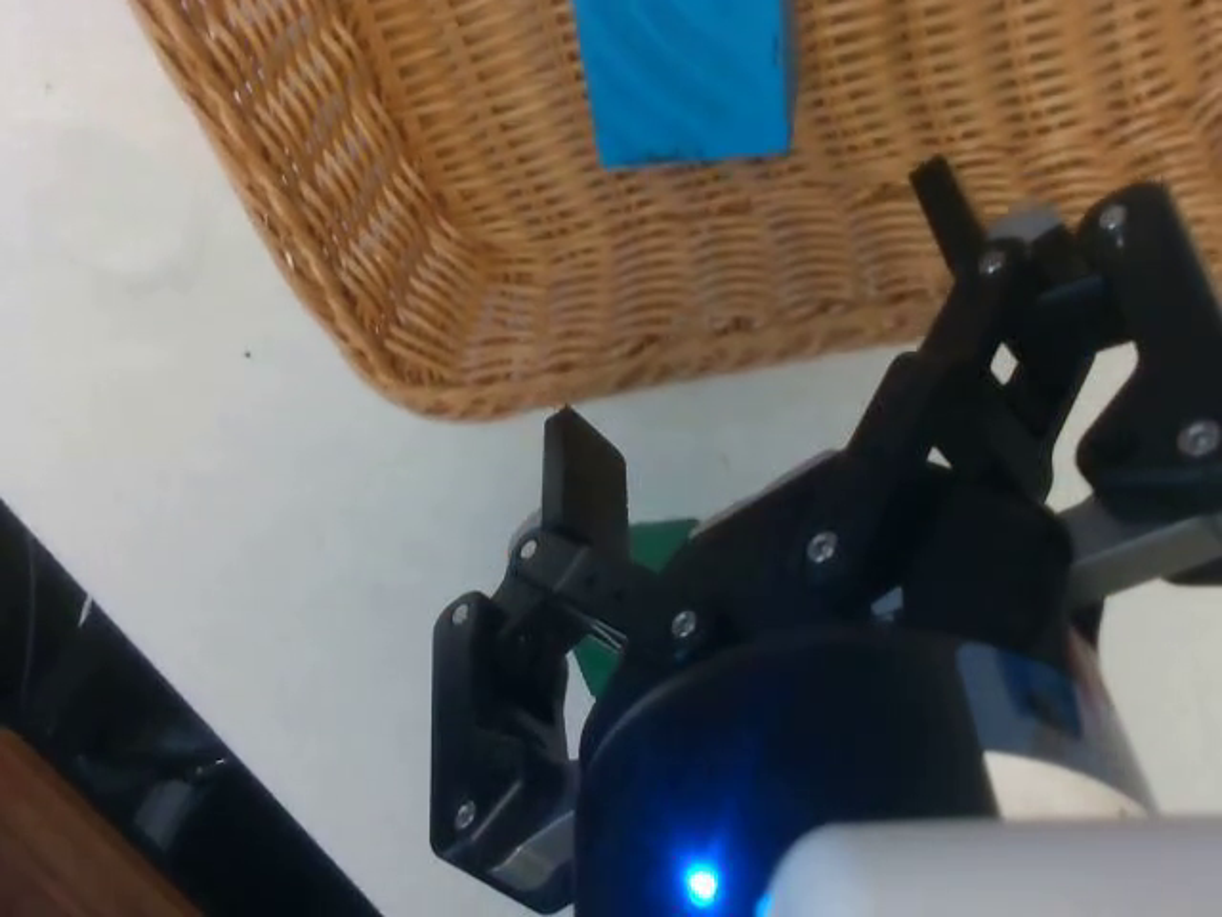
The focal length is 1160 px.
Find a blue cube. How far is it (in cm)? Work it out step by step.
Pixel: (690, 77)
Opposite edges: (588, 84), (793, 72)
Size in the image = √((793 − 588)² + (84 − 72)²) = 205 px
Real size ≈ 5.1 cm
Depth = focal length × real size ÷ size in the image = 1160 × 5.1 ÷ 205 = 28.9 cm
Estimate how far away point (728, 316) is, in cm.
34.0
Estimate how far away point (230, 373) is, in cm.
46.3
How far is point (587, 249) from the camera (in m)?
0.379
